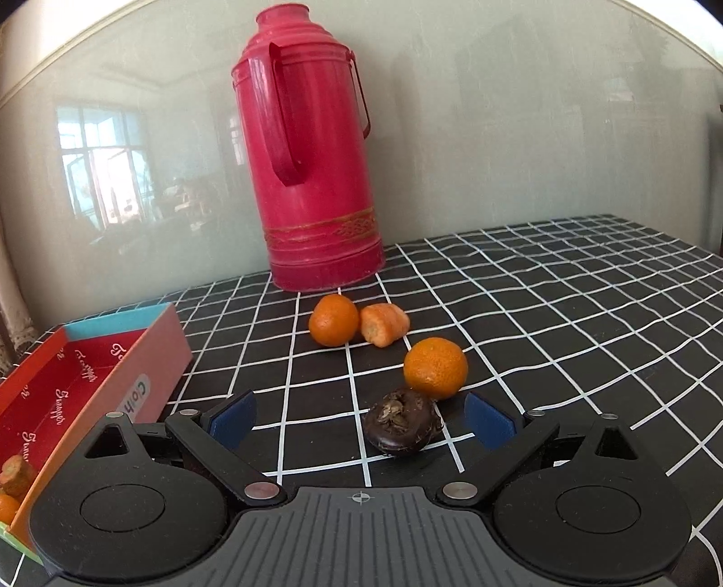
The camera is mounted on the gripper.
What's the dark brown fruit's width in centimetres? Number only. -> 3.7
